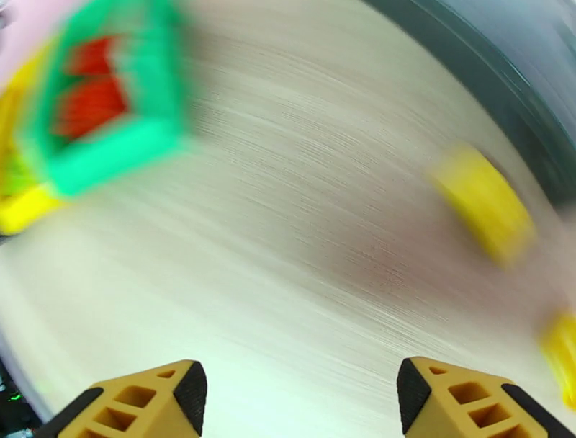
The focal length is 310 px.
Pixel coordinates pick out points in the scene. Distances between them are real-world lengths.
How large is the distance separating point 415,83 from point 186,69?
17.3cm

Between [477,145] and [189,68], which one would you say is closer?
[477,145]

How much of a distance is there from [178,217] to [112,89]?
10.4 centimetres

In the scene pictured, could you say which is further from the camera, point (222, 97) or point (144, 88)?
point (222, 97)

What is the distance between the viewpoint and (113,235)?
0.651 ft

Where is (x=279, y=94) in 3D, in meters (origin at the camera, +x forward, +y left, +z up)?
(0.188, 0.012, 0.088)

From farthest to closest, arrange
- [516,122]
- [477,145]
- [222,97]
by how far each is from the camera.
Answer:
[222,97] > [477,145] > [516,122]

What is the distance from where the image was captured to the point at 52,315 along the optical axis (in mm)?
205

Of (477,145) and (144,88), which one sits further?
(477,145)

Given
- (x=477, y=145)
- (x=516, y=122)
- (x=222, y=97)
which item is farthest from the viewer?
(x=222, y=97)

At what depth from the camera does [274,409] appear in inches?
6.48

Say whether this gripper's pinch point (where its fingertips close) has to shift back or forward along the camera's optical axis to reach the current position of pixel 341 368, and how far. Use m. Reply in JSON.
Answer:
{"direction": "forward", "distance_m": 0.072}

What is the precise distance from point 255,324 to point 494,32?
22.2 cm

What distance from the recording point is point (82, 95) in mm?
162

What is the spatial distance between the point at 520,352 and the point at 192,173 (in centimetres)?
25.2

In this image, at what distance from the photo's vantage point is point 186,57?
20.7 cm

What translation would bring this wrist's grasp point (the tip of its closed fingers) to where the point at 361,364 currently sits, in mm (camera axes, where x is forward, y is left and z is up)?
(70, -35, -31)

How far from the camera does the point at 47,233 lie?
0.22 m

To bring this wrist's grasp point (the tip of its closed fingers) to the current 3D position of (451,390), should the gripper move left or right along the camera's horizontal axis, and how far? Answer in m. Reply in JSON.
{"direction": "right", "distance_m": 0.040}

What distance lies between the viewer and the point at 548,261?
5.72 inches

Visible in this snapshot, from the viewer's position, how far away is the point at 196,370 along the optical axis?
0.275 ft

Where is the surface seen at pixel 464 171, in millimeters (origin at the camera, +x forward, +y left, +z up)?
(148, -93, 31)

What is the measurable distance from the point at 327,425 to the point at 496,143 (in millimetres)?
211

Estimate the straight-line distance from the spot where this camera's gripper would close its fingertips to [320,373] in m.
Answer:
0.08

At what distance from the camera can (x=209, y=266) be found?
0.18 m

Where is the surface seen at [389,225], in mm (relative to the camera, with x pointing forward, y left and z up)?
(167, -52, 1)

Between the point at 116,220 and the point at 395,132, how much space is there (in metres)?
0.21
